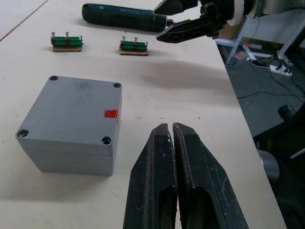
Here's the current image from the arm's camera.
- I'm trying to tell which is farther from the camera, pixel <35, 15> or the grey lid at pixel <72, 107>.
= pixel <35, 15>
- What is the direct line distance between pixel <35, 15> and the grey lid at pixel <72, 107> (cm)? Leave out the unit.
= 31.9
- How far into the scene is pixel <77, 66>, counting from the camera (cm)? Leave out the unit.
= 28.4
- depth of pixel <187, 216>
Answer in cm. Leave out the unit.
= 6.3
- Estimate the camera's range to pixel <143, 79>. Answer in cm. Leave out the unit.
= 29.0
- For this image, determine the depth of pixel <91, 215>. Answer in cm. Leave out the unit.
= 15.6
